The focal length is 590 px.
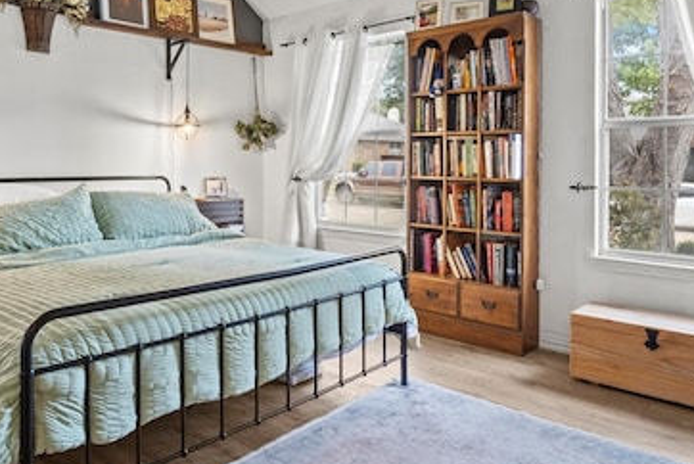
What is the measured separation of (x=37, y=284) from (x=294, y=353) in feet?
3.67

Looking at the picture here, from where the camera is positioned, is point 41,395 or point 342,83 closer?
point 41,395

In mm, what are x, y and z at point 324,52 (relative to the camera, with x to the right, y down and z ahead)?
(-196, -1505, 4831)

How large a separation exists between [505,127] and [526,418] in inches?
70.7

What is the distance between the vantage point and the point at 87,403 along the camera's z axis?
1.83 meters

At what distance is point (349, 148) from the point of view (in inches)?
195

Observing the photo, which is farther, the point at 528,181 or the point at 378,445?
the point at 528,181

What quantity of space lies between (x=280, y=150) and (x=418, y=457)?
334cm

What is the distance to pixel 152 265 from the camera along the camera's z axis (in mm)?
2793

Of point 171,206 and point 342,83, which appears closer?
point 171,206

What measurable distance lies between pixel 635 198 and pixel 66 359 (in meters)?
3.32

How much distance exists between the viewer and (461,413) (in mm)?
3001

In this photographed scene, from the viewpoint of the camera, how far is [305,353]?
262cm

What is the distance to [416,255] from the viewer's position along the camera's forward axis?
444 cm

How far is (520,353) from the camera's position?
3.94 metres

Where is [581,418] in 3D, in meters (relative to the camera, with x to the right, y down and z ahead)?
(1.05, 0.85, 3.09)

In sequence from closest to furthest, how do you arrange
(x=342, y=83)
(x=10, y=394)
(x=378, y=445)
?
(x=10, y=394) → (x=378, y=445) → (x=342, y=83)

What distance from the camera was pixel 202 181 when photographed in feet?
16.0

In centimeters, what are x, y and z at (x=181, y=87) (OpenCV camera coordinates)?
(-138, -120, 463)

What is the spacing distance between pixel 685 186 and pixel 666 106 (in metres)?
0.46

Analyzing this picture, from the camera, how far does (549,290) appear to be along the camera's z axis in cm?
408

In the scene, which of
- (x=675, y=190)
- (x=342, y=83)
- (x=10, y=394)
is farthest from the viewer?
(x=342, y=83)

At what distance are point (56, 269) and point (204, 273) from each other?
71 cm
